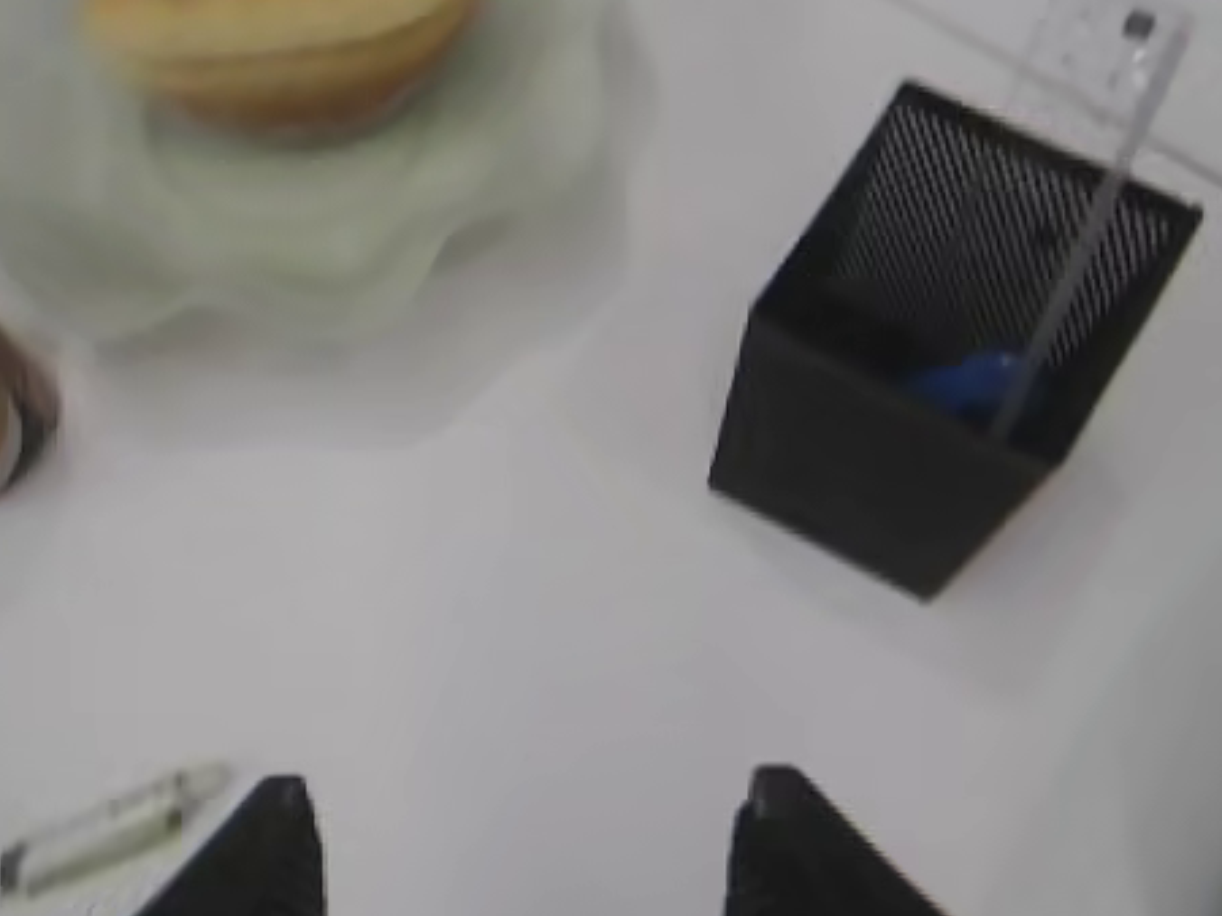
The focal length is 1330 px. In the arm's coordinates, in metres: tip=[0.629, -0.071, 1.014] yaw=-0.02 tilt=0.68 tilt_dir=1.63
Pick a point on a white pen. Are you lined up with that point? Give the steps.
White pen: at (104, 838)
Where the gripper would land if lowered vertically: (565, 850)
Error right in the picture ≈ -0.125 m
Error up in the picture ≈ 0.004 m
Picture right, in the arm's axes = (cos(yaw), sin(yaw)) = (cos(-0.02), sin(-0.02)) = (1.000, -0.020)
Picture up, in the arm's axes = (-sin(yaw), cos(yaw)) = (0.020, 1.000)
Move = error right * picture right + error up * picture up = -0.125 * (1.000, -0.020) + 0.004 * (0.020, 1.000) = (-0.125, 0.007) m
New position = tip + move = (0.629, -0.071) + (-0.125, 0.007) = (0.504, -0.064) m
Distance to move = sqrt((-0.125)^2 + 0.007^2) = 0.125 m
Lined up (within 0.02 m)? 0.125 >= 0.02, so no
